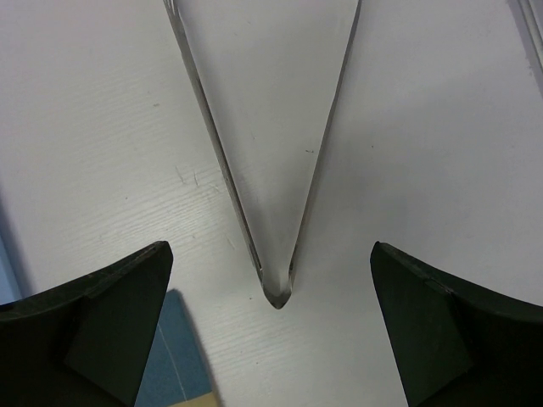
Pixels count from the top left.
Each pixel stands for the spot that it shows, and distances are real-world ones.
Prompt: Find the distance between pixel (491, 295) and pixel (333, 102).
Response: About 192 mm.

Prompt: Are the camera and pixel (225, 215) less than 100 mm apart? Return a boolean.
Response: False

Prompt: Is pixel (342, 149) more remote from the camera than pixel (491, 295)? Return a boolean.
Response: True

